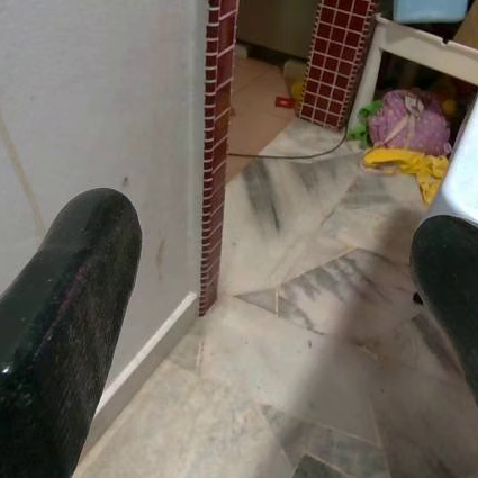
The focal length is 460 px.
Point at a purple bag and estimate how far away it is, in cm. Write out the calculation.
Pixel: (409, 122)
Edge pixels: (370, 123), (448, 123)
Span in pixels = 448 - 370 = 78 px
Actual span ~ 24.2 cm
Depth = focal length * actual span / span in pixels = 460 * 24.2 / 78 = 142.7 cm
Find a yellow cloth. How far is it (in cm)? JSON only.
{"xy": [430, 169], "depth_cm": 145.1}
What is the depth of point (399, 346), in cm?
99.5
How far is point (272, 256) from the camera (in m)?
1.151
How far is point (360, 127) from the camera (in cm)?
156.0
